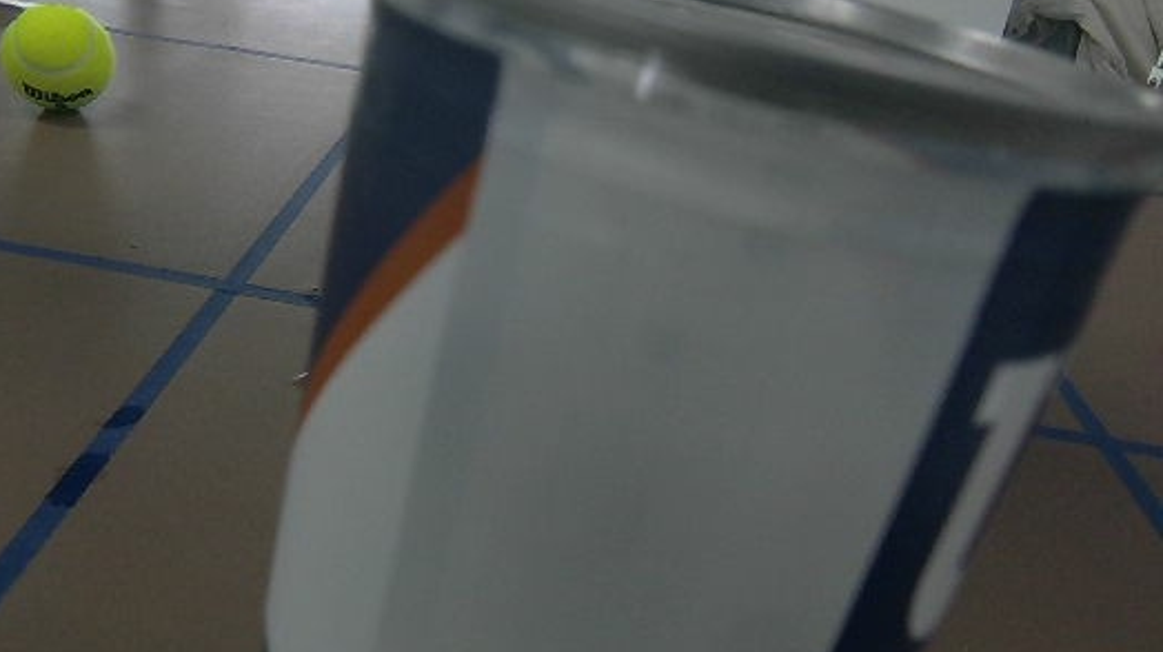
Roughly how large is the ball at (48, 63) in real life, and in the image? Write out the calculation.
Real size ≈ 6.7 cm
Endpoints: (19, 93), (95, 17)
Size in the image = √((95 - 19)² + (93 - 17)²) = 107 px
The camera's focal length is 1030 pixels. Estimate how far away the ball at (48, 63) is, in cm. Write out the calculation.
Depth = focal length · real size / size in the image = 1030 · 6.7 / 107 = 64.5 cm
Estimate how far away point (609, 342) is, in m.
0.116
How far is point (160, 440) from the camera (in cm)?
37.8
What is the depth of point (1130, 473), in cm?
43.6
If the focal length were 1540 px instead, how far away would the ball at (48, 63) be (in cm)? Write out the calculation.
Depth = focal length · real size / size in the image = 1540 · 6.7 / 107 = 96.4 cm
